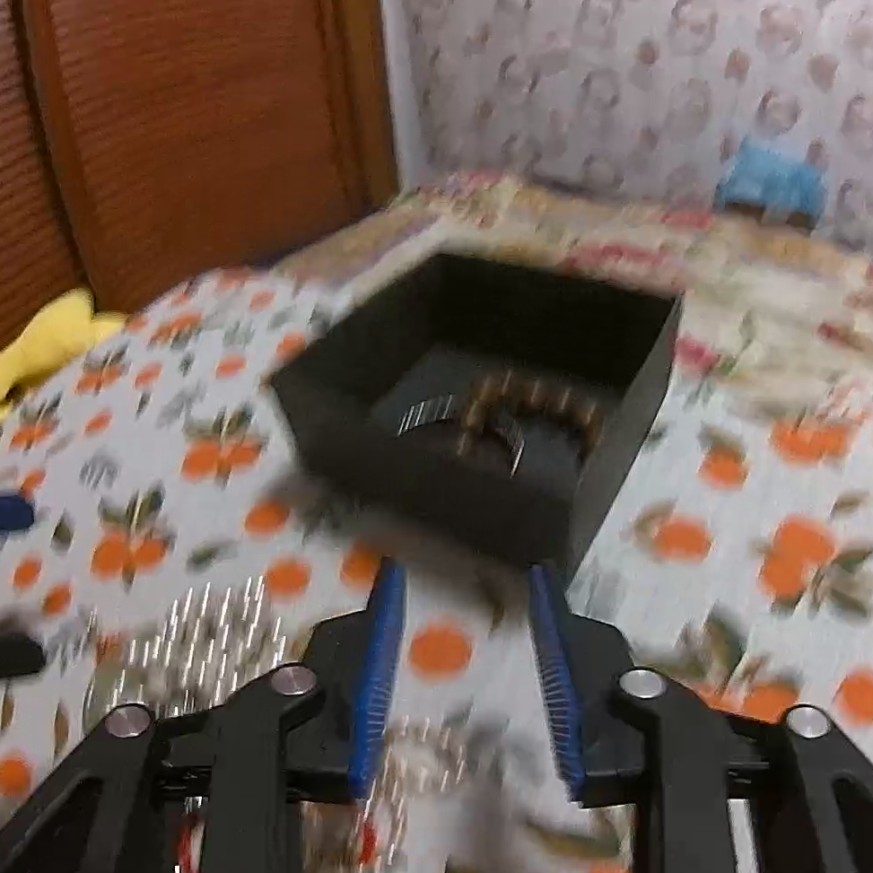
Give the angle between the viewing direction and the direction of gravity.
48°

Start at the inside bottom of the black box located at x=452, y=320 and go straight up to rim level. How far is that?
5.0 centimetres

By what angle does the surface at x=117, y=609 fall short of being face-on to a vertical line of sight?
0°

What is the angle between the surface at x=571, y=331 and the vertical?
12°

